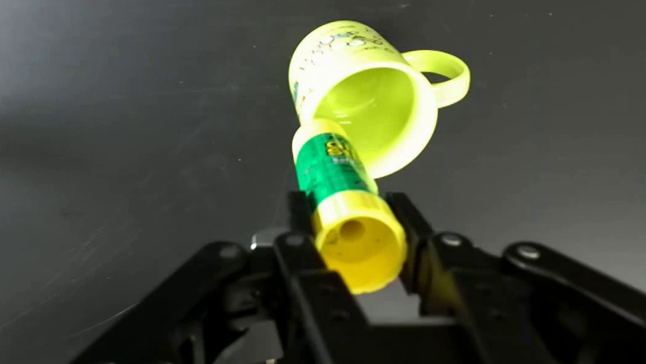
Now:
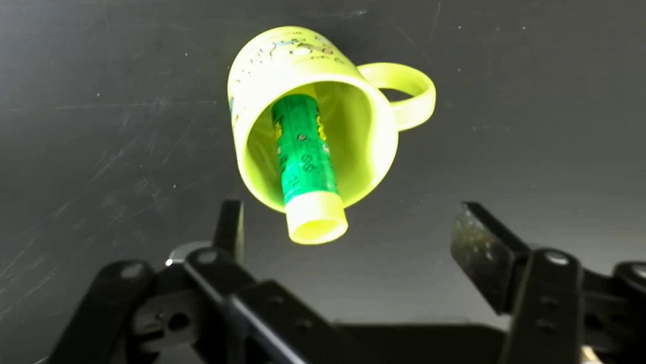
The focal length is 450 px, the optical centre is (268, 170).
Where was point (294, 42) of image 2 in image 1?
[349, 35]
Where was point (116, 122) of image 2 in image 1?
[194, 105]
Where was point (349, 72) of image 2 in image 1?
[397, 59]
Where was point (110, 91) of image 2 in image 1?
[190, 79]
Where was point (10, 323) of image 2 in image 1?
[98, 278]
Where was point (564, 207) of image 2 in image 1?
[591, 178]
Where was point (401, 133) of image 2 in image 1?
[440, 110]
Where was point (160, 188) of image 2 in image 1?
[228, 162]
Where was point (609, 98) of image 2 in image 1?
[632, 76]
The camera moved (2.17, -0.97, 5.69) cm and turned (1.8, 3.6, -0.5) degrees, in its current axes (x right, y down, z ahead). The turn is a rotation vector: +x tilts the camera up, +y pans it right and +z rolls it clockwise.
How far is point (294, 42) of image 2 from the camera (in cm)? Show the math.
In image 1: (349, 35)
Lens distortion: small
Without the rotation = (349, 35) rotated by (-1.8, -3.6, 0.5) degrees = (321, 52)
Parallax in x = 321 − 294 = 27 px
Pixels from centre = 321 − 268 = 53 px
Depth = (focal length × move right − pixels from centre × move ahead) / parallax = (450 × 2.17 − 53 × 5.69) / 27 = (976.5 − 301.57) / 27 = 674.93 / 27 = 25.0 cm
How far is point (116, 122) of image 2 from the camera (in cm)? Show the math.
In image 1: (194, 105)
Lens distortion: small
Without the rotation = (194, 105) rotated by (-1.8, -3.6, 0.5) degrees = (165, 118)
Parallax in x = 165 − 116 = 49 px
Pixels from centre = 165 − 268 = -103 px
Depth = (focal length × move right − pixels from centre × move ahead) / parallax = (450 × 2.17 − (-103) × 5.69) / 49 = (976.5 − (-586.07)) / 49 = 1562.57 / 49 = 31.9 cm
